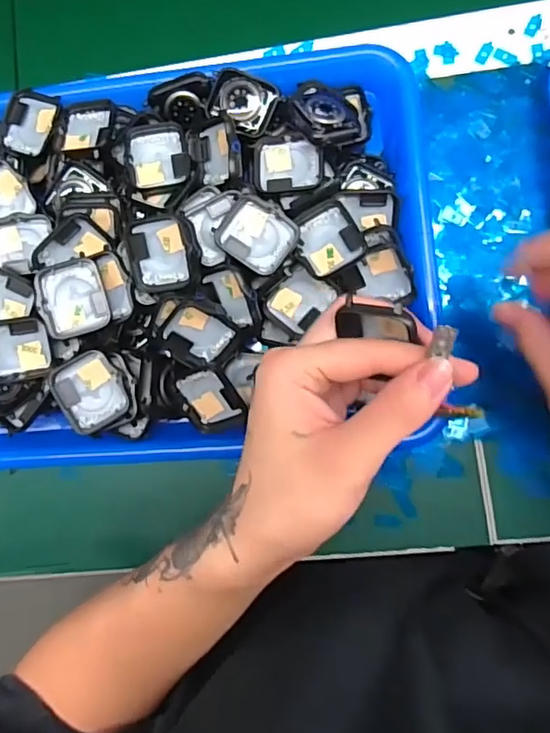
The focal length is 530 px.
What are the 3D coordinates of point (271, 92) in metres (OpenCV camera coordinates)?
(-0.002, -0.172, 0.312)

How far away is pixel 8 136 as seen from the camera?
1.051ft

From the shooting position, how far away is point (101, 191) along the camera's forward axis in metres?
0.315

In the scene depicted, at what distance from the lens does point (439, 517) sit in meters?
0.359

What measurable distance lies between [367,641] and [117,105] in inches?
13.94

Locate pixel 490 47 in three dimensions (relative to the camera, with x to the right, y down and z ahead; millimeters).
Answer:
(143, -213, 339)

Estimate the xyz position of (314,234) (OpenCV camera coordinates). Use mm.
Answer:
(23, -82, 317)

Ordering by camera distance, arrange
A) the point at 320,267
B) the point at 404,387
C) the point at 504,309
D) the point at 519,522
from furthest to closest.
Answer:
the point at 519,522, the point at 320,267, the point at 504,309, the point at 404,387

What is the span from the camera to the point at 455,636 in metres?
0.334

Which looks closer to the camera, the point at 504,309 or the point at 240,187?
the point at 504,309

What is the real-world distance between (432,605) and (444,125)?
0.986 ft

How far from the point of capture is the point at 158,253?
0.304m

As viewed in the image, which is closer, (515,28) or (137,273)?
(137,273)

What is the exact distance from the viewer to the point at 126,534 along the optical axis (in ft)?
1.454

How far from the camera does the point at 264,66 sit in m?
0.322

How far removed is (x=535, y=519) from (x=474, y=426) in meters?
0.064

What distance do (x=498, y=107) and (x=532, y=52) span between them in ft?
0.140

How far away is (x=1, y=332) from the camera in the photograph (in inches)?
11.91

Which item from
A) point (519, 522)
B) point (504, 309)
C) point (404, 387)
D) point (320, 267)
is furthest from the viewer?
point (519, 522)

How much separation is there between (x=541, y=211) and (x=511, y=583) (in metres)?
0.272

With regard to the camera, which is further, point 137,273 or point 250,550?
point 137,273

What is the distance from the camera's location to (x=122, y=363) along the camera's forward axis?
31.4 centimetres

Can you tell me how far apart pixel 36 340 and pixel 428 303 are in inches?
9.33
